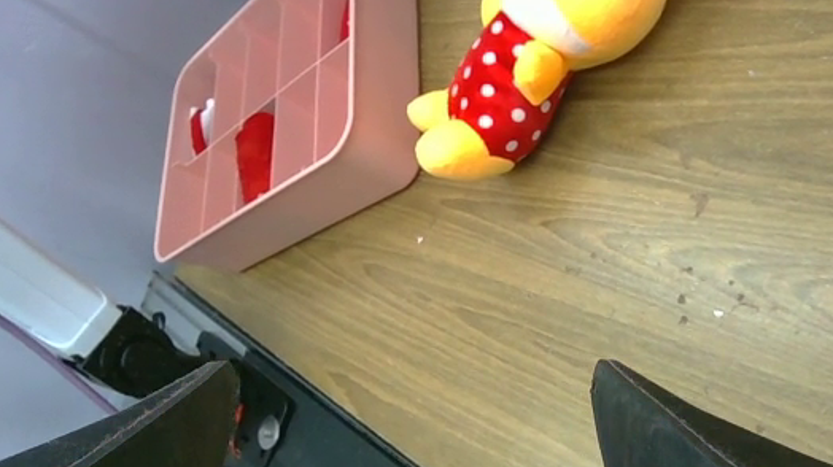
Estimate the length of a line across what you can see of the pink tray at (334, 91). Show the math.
Physical size: about 34.2 cm
Opposite edges: (158, 259), (416, 7)
Size in pixels = sqrt((416 - 158)^2 + (259 - 7)^2) = 361 px
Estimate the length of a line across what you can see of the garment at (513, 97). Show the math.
Physical size: about 6.8 cm
Opposite edges: (466, 55), (547, 128)
Size in pixels = sqrt((547 - 466)^2 + (128 - 55)^2) = 109 px
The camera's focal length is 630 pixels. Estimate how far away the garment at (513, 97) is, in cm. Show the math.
Depth = focal length * physical size / size in pixels = 630 * 6.8 / 109 = 39.3 cm
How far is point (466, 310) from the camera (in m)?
0.43
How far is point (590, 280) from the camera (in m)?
0.37
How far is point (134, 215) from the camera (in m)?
0.78
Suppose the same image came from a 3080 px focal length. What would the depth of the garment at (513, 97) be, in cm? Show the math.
Depth = focal length * physical size / size in pixels = 3080 * 6.8 / 109 = 192.1 cm
